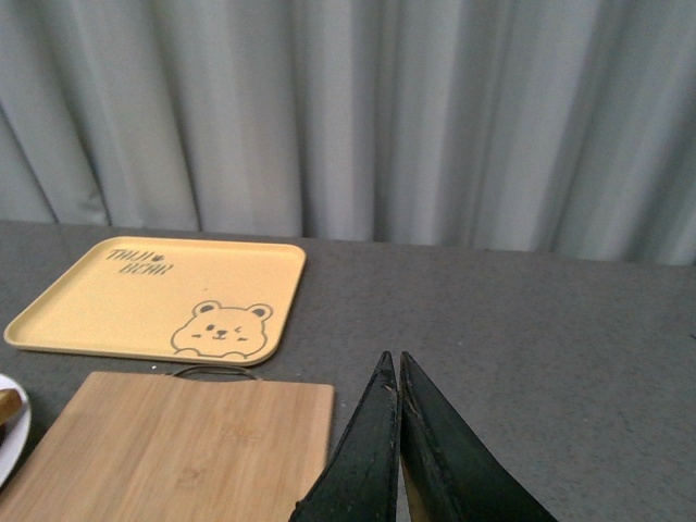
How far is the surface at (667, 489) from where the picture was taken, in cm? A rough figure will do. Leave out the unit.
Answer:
34
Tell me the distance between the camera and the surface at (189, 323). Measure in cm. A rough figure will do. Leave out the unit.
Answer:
50
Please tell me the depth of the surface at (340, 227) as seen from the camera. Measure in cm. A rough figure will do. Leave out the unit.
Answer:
66
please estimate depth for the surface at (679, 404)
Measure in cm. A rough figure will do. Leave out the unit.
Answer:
41
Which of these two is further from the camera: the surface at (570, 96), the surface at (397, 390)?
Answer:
surface at (570, 96)
